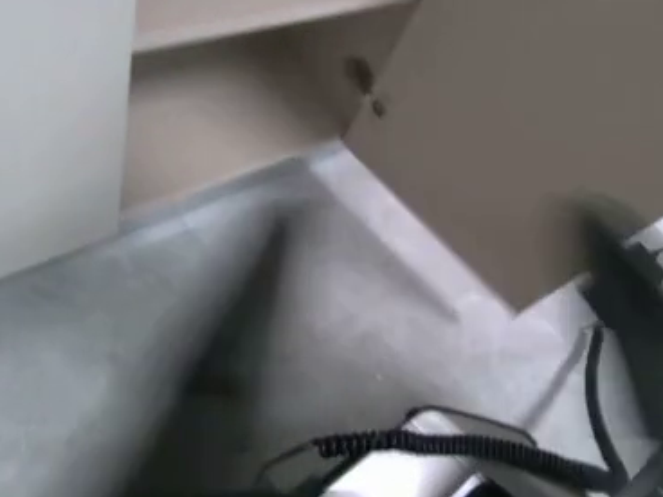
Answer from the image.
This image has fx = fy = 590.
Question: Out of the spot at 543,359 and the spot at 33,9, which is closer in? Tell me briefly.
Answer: Closer: the spot at 33,9

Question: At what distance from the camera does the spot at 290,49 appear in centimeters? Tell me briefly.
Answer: Roughly 95.4 cm from the viewpoint.

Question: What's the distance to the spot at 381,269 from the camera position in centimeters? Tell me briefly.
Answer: Roughly 100.3 cm from the viewpoint.

